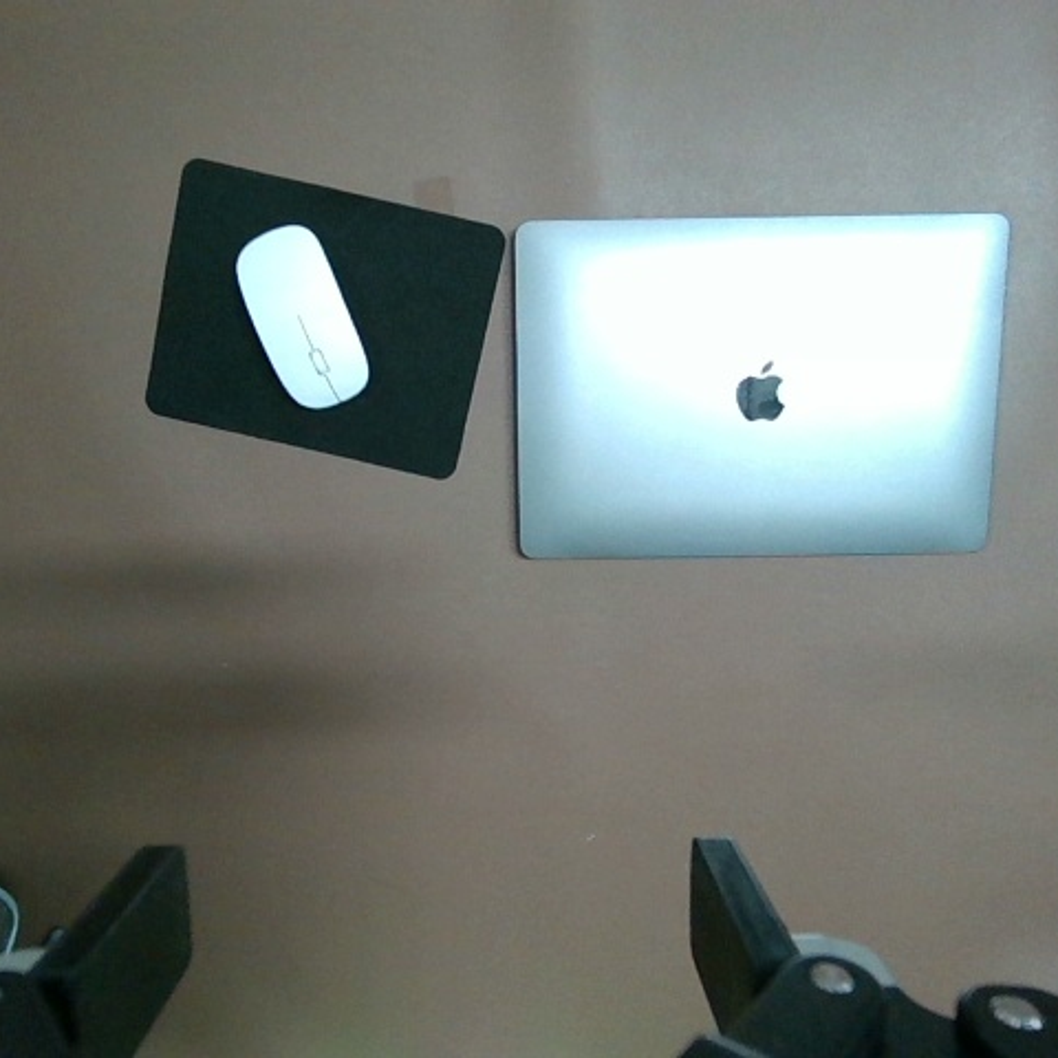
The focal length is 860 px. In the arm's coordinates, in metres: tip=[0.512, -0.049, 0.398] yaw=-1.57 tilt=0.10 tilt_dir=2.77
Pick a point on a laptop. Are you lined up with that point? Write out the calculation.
Laptop: at (763, 384)
Spot straight below the gripper: (504, 524)
Gap right in the image ~ 0.165 m
Gap up in the image ~ 0.086 m
Image right, in the arm's axes = (cos(yaw), sin(yaw)) = (cos(-1.57), sin(-1.57)) = (0.001, -1.000)
Image up, in the arm's axes = (-sin(yaw), cos(yaw)) = (1.000, 0.001)
Move = gap right * image right + gap up * image up = 0.165 * (0.001, -1.000) + 0.086 * (1.000, 0.001) = (0.086, -0.165) m
New position = tip + move = (0.512, -0.049) + (0.086, -0.165) = (0.598, -0.214) m
Distance to move = sqrt(0.086**2 + (-0.165)**2) = 0.186 m
Lined up (within 0.02 m)? 0.186 >= 0.02, so no
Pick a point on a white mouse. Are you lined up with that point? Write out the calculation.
White mouse: at (287, 285)
Spot straight below the gripper: (504, 524)
Gap right in the image ~ -0.128 m
Gap up in the image ~ 0.152 m
Image right, in the arm's axes = (cos(yaw), sin(yaw)) = (cos(-1.57), sin(-1.57)) = (0.001, -1.000)
Image up, in the arm's axes = (-sin(yaw), cos(yaw)) = (1.000, 0.001)
Move = gap right * image right + gap up * image up = -0.128 * (0.001, -1.000) + 0.152 * (1.000, 0.001) = (0.152, 0.128) m
New position = tip + move = (0.512, -0.049) + (0.152, 0.128) = (0.664, 0.079) m
Distance to move = sqrt(0.152**2 + 0.128**2) = 0.199 m
Lined up (within 0.02 m)? 0.199 >= 0.02, so no
